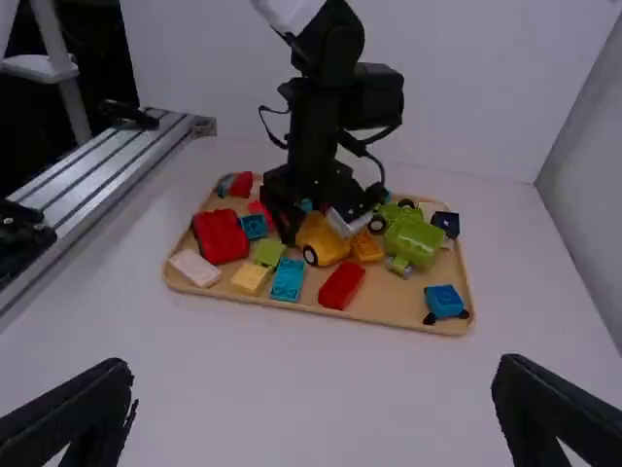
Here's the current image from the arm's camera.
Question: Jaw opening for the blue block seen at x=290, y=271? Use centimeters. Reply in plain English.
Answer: Measured across, the blue block seen at x=290, y=271 comes to 3.2 cm.

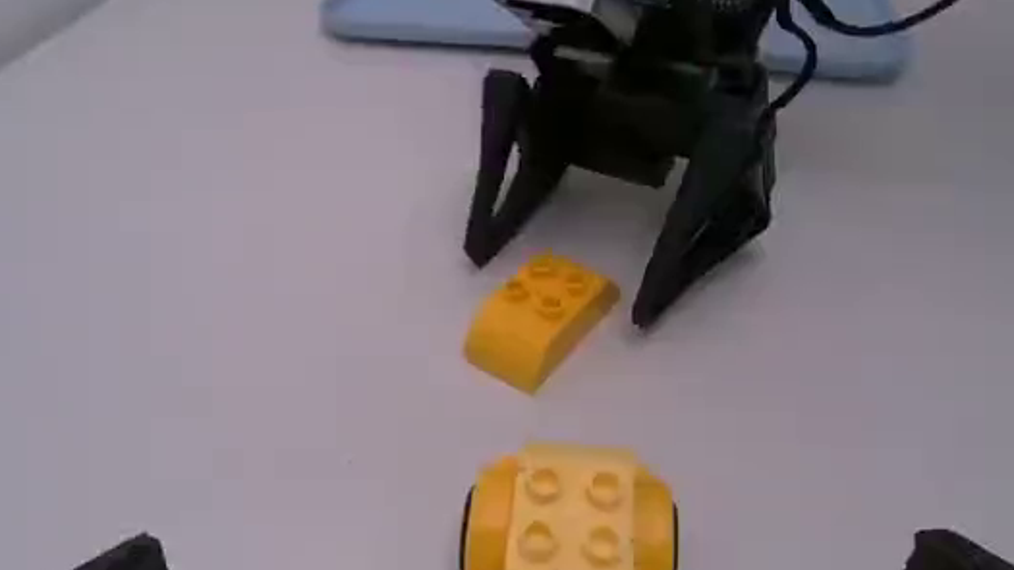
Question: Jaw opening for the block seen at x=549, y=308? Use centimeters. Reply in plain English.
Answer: Measured across, the block seen at x=549, y=308 comes to 3.5 cm.

